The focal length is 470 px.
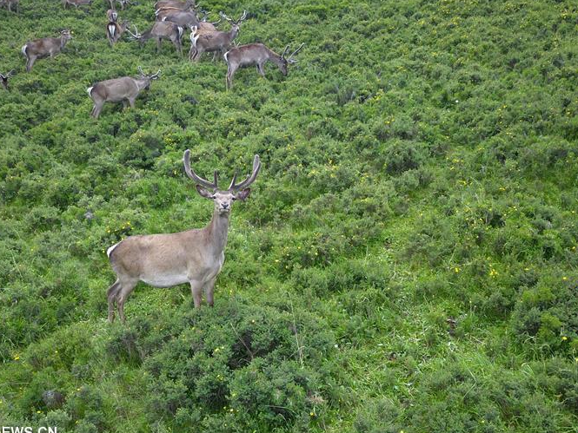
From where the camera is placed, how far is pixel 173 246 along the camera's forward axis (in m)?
8.69

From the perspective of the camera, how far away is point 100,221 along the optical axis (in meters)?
11.4

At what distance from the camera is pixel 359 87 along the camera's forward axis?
16.2 metres

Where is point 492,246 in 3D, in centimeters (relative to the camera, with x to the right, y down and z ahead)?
(399, 57, 931)

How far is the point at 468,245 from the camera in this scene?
9327 millimetres

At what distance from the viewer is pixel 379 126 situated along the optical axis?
45.3 ft

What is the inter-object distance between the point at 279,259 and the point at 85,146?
7.73 m

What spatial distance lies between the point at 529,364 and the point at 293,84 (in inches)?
504

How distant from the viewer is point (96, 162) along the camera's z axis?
1333 cm

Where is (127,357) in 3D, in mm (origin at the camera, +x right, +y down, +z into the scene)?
(-2757, 2394, 8083)

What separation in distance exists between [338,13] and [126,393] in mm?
19913

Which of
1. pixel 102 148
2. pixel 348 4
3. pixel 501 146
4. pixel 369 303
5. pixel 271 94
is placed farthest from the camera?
pixel 348 4

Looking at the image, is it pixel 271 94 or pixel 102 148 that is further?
pixel 271 94

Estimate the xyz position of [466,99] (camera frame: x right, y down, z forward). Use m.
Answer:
(5.49, -3.64, 14.51)

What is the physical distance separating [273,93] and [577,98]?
9.54m

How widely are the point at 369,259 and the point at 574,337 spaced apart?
3799 mm

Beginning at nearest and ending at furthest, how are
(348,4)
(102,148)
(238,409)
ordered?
1. (238,409)
2. (102,148)
3. (348,4)

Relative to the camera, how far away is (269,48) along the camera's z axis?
65.8 ft

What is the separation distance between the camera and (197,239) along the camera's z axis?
8.68 m

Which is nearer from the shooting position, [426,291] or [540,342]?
[540,342]

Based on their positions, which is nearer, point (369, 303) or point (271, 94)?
point (369, 303)

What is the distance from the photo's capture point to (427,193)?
11486mm

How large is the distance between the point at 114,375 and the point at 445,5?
19.6 meters
